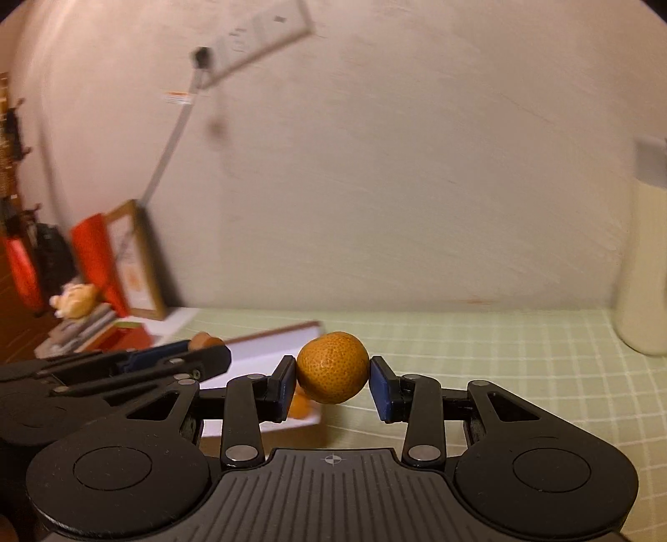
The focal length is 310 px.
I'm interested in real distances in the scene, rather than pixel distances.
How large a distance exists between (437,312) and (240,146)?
1.507ft

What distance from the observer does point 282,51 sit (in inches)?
15.48

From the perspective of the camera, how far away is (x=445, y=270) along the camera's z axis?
0.477 metres

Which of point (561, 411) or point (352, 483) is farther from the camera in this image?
point (561, 411)

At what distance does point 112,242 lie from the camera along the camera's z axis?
79.9 centimetres

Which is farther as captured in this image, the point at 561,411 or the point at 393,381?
the point at 561,411

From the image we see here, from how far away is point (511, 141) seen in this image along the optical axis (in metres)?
0.338

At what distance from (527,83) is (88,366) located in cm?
52.6

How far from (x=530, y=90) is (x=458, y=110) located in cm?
11.1

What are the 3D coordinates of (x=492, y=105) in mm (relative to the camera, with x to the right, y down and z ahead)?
(211, -242, 325)

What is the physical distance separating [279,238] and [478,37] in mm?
484

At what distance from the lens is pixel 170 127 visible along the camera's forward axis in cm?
55.4

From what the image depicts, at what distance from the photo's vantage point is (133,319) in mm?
855

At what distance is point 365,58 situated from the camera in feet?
1.176

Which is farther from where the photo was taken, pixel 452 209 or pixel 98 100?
pixel 98 100

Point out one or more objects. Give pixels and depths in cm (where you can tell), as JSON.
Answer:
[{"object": "round mandarin", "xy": [332, 367], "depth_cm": 12.5}, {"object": "cream jug", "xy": [642, 271]}, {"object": "green checked tablecloth", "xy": [500, 355], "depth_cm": 36.4}]

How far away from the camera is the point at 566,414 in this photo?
0.811ft

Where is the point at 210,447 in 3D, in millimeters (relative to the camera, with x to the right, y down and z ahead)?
(-133, 172, 285)
